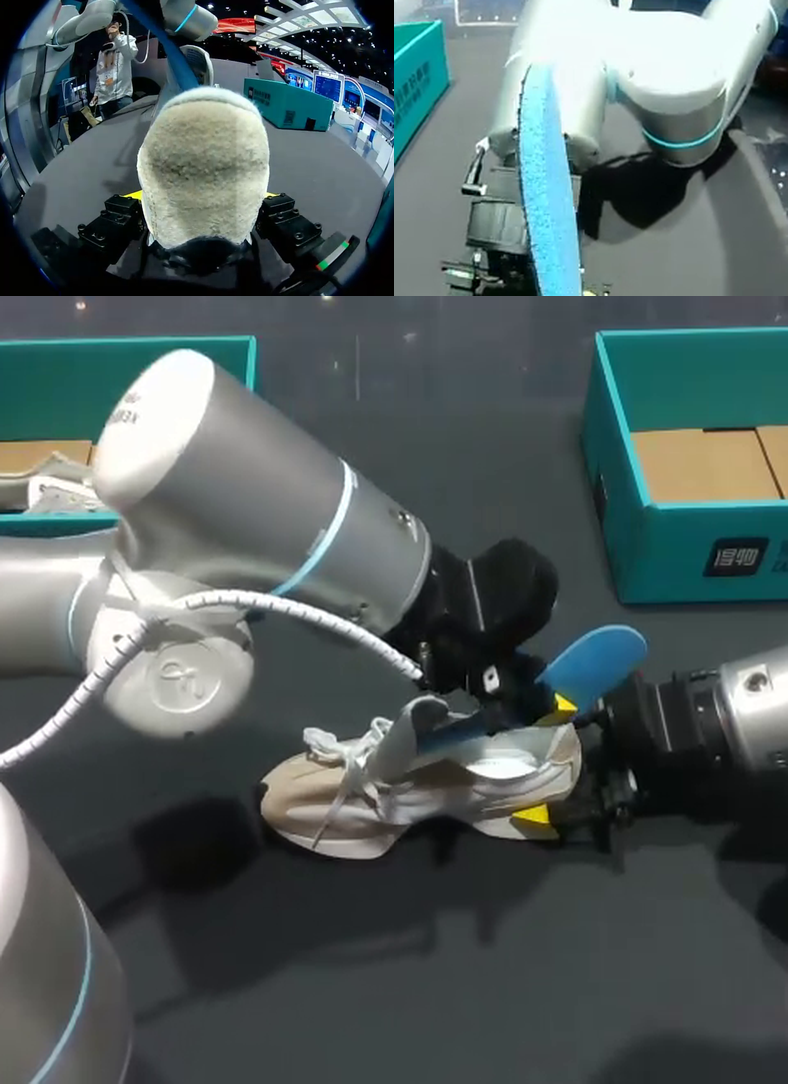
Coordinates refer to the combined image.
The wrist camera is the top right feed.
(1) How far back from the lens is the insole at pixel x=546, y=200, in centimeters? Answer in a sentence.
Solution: The insole at pixel x=546, y=200 appears at a camera distance of 7.7 cm.
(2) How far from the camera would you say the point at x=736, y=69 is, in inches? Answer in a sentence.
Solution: Relative to the camera, the point at x=736, y=69 sits at a depth of 12.3 in.
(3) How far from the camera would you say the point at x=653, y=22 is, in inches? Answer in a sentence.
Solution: Seen from the camera, the point at x=653, y=22 lies at a depth of 10.1 in.
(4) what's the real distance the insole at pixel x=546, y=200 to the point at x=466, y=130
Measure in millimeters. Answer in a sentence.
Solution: The distance of the insole at pixel x=546, y=200 from the point at x=466, y=130 is about 444 mm.
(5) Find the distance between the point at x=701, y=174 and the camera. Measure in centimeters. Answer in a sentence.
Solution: From the viewpoint of this photo, the point at x=701, y=174 is 45.1 cm away.
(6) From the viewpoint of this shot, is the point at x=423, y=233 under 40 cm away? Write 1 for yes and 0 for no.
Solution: 1
